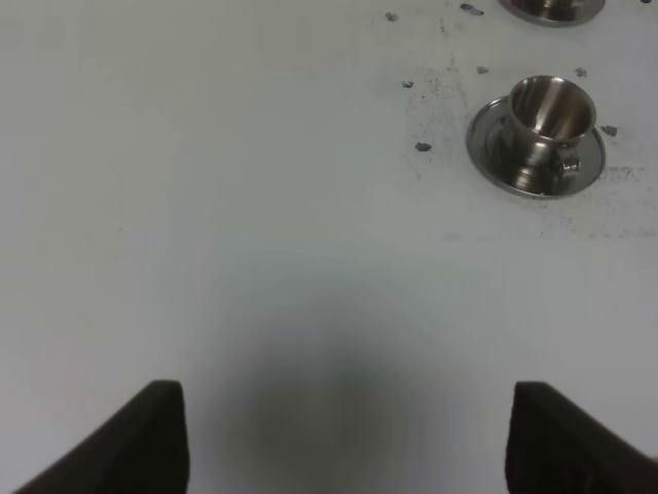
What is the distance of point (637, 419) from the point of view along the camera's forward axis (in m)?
0.348

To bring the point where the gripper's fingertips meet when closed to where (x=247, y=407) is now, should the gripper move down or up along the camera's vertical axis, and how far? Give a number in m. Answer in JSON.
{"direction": "down", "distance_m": 0.054}

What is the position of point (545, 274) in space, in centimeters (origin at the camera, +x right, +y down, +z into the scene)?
(13.2, 1.4, 39.2)

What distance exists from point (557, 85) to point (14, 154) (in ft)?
1.187

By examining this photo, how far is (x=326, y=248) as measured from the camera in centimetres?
39.2

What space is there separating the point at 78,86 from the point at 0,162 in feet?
0.256

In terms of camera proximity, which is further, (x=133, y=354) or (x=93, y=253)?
(x=93, y=253)

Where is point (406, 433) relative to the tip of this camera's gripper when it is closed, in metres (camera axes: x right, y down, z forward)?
(0.035, 0.068, 0.213)

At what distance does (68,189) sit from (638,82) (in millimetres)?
421

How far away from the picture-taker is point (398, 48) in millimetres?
488

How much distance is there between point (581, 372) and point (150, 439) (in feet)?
1.031

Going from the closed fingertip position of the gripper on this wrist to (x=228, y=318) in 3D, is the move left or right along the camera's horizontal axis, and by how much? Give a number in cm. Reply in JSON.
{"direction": "left", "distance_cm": 6.5}

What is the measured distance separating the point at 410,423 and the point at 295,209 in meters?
0.153

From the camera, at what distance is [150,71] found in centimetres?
45.9

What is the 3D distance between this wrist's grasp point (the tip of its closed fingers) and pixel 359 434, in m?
0.222

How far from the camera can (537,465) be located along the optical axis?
0.358 ft

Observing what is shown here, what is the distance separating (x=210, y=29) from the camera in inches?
19.15

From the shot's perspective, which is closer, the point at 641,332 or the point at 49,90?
the point at 641,332

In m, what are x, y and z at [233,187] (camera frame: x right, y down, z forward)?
(-0.066, -0.042, 0.411)

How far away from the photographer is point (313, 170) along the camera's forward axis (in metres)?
0.422

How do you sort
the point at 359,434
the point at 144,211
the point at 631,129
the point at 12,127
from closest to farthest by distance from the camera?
the point at 359,434 < the point at 144,211 < the point at 12,127 < the point at 631,129

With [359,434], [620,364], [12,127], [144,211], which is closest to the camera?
[359,434]

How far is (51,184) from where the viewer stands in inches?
15.87

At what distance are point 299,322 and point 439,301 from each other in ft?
0.282

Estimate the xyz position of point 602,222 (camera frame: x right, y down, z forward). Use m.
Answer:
(0.177, -0.019, 0.415)

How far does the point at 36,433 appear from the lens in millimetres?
325

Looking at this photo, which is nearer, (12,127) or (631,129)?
(12,127)
